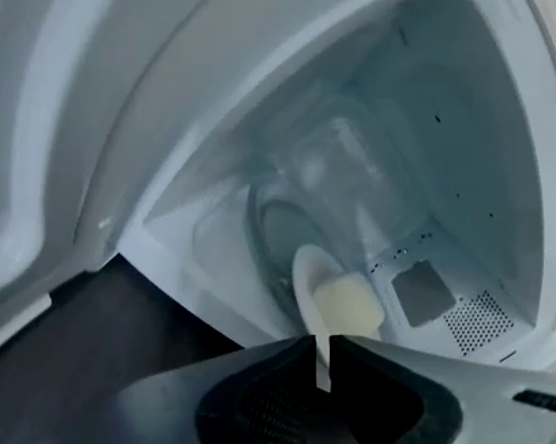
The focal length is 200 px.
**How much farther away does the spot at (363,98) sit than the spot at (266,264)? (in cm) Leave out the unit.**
9.4

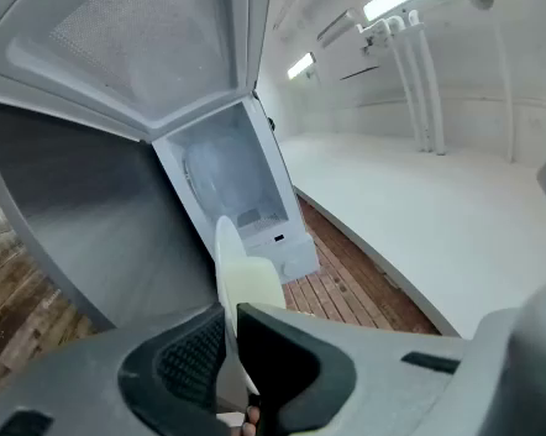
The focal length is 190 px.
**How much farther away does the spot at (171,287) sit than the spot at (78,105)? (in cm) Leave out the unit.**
13.6

